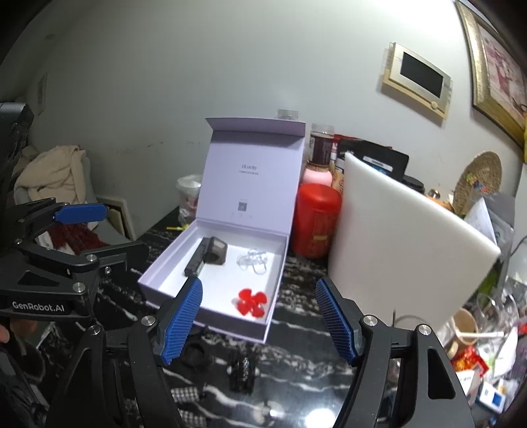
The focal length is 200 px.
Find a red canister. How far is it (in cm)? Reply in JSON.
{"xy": [317, 208], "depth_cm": 38.6}
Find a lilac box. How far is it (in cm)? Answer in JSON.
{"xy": [251, 174], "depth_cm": 43.7}
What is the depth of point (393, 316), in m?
0.19
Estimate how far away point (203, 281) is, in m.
0.37
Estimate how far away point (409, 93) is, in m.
0.36
